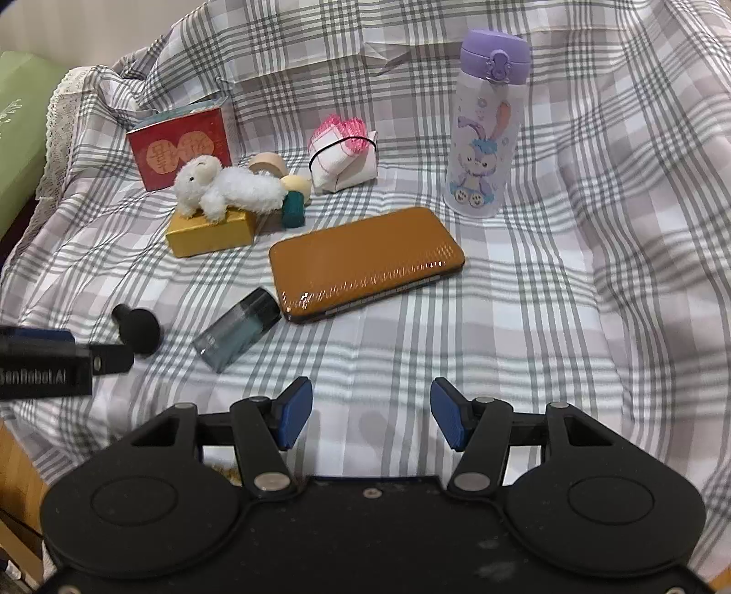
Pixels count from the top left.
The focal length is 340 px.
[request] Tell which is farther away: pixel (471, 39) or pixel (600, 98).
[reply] Pixel (600, 98)
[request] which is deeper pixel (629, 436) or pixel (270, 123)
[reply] Pixel (270, 123)
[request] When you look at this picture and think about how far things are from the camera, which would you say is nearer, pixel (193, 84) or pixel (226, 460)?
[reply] Pixel (226, 460)
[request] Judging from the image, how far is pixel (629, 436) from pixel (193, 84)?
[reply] 61.7 cm
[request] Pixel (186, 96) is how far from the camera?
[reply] 36.7 cm
